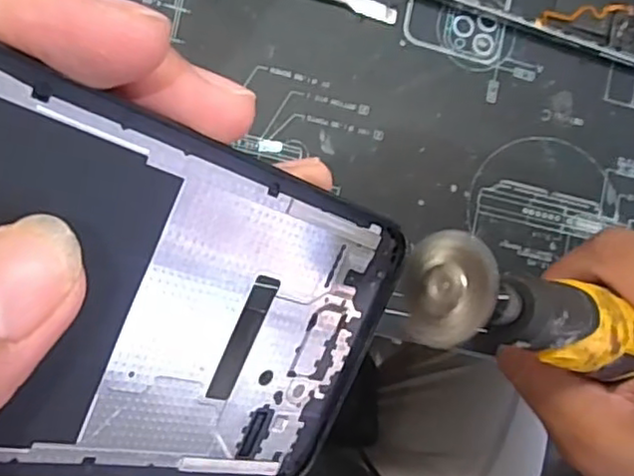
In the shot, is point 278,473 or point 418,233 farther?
point 418,233

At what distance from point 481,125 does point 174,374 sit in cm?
20.3

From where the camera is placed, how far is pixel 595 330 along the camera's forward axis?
0.607ft

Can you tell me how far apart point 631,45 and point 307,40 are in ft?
0.491

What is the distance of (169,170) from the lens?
0.121 m

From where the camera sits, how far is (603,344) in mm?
189

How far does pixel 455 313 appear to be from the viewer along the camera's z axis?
5.93 inches

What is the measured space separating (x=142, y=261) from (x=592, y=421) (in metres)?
0.160

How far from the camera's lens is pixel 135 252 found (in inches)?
4.82

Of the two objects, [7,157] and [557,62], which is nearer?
[7,157]

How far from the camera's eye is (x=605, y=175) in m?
0.304

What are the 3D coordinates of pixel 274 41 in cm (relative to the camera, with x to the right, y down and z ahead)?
(-1.8, -8.2, 27.7)

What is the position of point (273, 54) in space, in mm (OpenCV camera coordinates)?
(-19, -77, 277)

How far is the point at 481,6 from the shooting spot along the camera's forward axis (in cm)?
29.4

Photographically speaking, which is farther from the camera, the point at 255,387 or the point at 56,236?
the point at 255,387

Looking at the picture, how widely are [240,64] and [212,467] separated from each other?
176 millimetres

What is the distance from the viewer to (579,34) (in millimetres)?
300

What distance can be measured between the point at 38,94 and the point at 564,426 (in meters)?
0.188

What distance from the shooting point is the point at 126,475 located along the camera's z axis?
13.8 cm

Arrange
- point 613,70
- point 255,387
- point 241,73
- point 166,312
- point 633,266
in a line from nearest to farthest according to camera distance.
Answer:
point 166,312 < point 255,387 < point 633,266 < point 241,73 < point 613,70

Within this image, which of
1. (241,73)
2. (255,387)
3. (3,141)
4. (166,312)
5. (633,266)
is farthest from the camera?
(241,73)

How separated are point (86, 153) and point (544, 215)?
23.3 centimetres

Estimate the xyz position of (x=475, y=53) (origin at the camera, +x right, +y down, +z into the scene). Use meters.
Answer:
(0.070, -0.081, 0.294)
